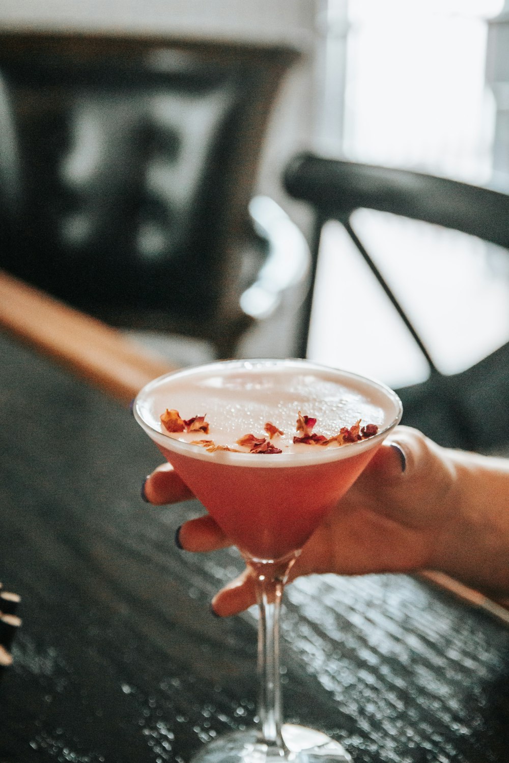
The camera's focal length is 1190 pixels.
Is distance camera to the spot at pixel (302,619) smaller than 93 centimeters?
yes
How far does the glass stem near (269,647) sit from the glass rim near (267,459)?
9.5 centimeters
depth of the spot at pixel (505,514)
58.7 centimeters
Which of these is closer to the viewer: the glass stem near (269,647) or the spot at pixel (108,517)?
the glass stem near (269,647)
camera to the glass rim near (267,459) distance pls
43.2 centimeters
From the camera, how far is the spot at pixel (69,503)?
65.4 centimeters
